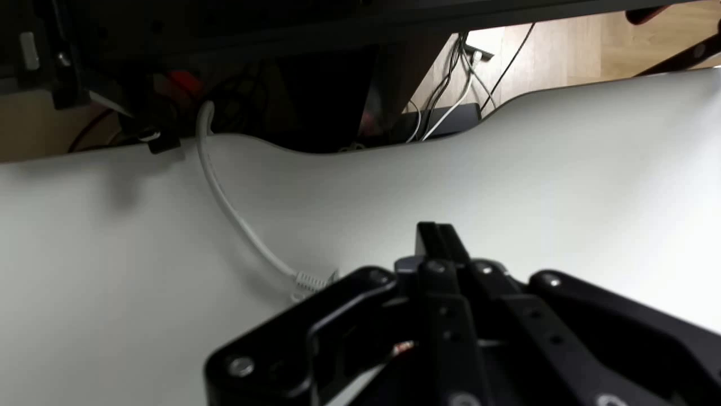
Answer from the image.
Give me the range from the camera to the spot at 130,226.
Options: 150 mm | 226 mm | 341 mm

341 mm

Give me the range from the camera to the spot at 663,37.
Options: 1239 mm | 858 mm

1239 mm

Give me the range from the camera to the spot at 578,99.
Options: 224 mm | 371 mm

371 mm

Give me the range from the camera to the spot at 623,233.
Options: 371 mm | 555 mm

371 mm

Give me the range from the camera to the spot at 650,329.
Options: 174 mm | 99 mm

99 mm

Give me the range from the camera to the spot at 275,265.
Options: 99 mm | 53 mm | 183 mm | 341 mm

341 mm

